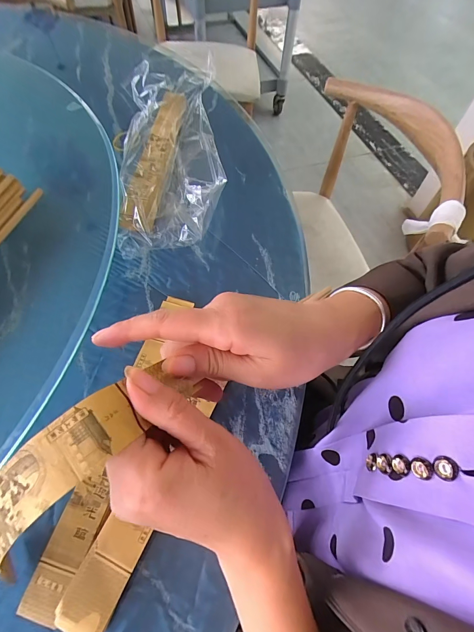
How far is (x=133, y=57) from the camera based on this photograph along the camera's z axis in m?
0.602

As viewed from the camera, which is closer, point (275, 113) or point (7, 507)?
point (7, 507)

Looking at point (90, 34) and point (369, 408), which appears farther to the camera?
point (90, 34)

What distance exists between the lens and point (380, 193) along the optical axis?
156.5cm

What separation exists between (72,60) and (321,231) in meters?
0.633

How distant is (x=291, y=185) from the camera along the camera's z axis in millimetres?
1688

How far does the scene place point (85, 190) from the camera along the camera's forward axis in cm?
42.0

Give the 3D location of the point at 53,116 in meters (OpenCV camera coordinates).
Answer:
(-0.272, -0.298, 0.478)

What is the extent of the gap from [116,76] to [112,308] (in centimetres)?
48.5

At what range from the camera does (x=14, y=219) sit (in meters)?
0.374

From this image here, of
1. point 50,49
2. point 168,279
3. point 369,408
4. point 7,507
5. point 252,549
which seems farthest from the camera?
point 50,49

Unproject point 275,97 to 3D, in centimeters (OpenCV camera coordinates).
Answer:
(22.5, -127.3, 187.7)

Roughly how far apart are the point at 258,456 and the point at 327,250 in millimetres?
633

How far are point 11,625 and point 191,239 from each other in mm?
357

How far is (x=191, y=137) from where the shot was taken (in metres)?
0.476

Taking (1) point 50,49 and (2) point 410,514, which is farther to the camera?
(1) point 50,49

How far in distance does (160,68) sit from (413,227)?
1.865 ft

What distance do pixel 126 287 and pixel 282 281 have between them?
0.178m

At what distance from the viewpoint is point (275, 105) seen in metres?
1.930

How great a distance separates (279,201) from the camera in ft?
1.434

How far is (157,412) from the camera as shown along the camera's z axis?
16.0cm

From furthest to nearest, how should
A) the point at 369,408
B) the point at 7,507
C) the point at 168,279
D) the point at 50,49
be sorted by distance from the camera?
the point at 50,49 → the point at 168,279 → the point at 369,408 → the point at 7,507

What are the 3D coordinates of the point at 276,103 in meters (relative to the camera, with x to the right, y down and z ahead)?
(0.235, -1.266, 1.919)
